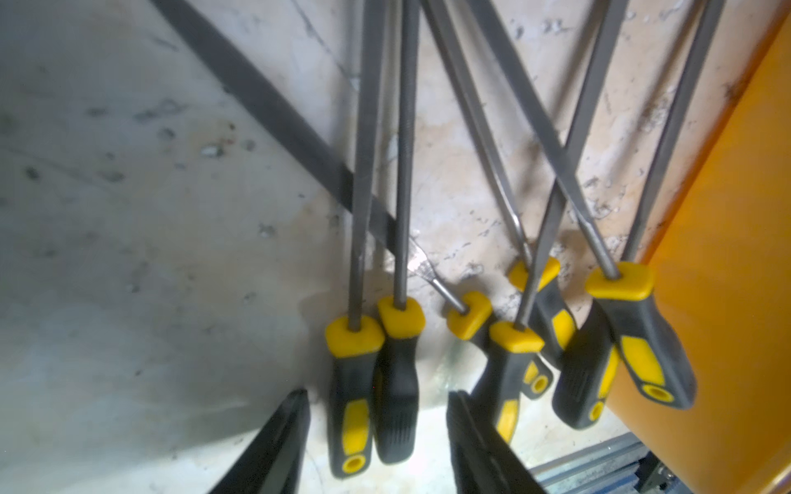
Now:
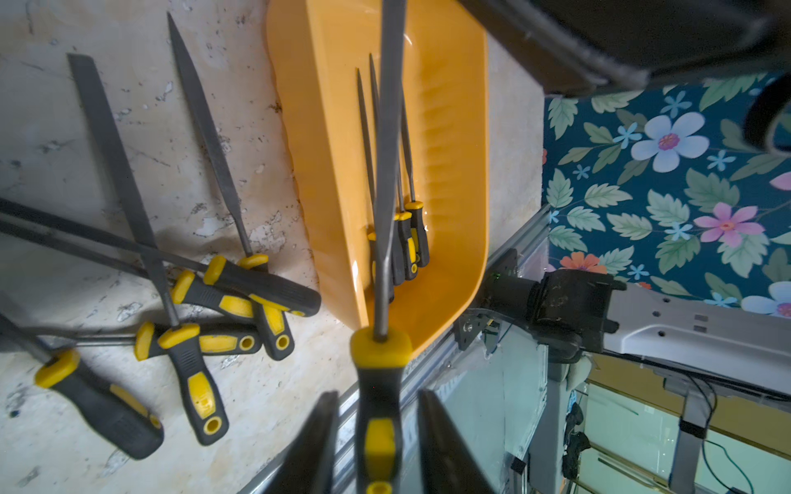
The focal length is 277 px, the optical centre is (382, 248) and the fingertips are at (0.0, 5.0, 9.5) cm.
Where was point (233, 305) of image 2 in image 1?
[561, 326]
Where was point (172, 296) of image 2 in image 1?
[537, 284]
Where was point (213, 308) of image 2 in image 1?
[542, 318]
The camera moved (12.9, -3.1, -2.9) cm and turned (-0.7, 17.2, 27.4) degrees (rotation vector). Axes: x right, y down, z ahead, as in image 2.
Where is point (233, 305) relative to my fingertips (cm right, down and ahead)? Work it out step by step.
Match in image 1: (561, 326)
Lens distortion: small
Corrected for the turn = (561, 326) rotated by (0.7, -17.2, -27.4) degrees = (474, 251)
Disparity in x = 474 − 233 = 241 px
Pixels from centre = 474 − 382 = 92 px
Depth = (focal length × move right − pixels from centre × move ahead) ÷ disparity = (277 × 12.9 − 92 × (-2.9)) ÷ 241 = (3573.3 − (-266.8)) ÷ 241 = 3840.1 ÷ 241 = 15.9 cm
Right of the camera ≈ -8.5 cm
Down from the camera ≈ 3.1 cm
Offset = (right, down, depth) − fingertips = (-8.5, 3.1, 15.9) − (0.0, 5.0, 9.5) = (-8.5, -1.9, 6.4) cm
Between the fingers? no
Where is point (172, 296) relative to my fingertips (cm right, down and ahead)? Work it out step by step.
Match in image 1: (537, 284)
Lens distortion: small
Corrected for the turn = (537, 284) rotated by (0.7, -17.2, -27.4) degrees = (442, 228)
Disparity in x = 442 − 172 = 270 px
Pixels from centre = 442 − 382 = 60 px
Depth = (focal length × move right − pixels from centre × move ahead) ÷ disparity = (277 × 12.9 − 60 × (-2.9)) ÷ 270 = (3573.3 − (-174)) ÷ 270 = 3747.3 ÷ 270 = 13.9 cm
Right of the camera = (x − centre x) × depth ÷ focal length = (172 − 382) × 13.9 ÷ 277 = -10.5 cm
Down from the camera = (y − centre y) × depth ÷ focal length = (296 − 248) × 13.9 ÷ 277 = 2.4 cm
Offset = (right, down, depth) − fingertips = (-10.5, 2.4, 13.9) − (0.0, 5.0, 9.5) = (-10.5, -2.6, 4.4) cm
Between the fingers? no
